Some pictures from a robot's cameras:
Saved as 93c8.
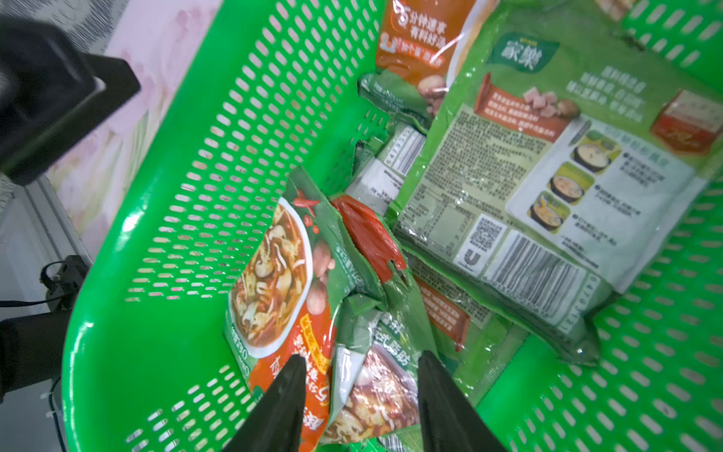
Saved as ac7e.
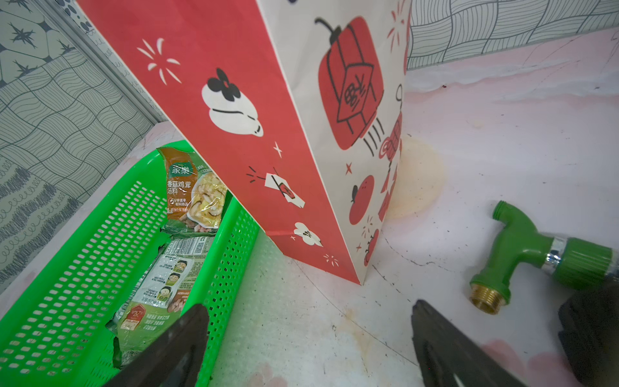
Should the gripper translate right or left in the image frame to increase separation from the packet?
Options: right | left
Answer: right
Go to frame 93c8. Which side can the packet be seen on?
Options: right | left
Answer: right
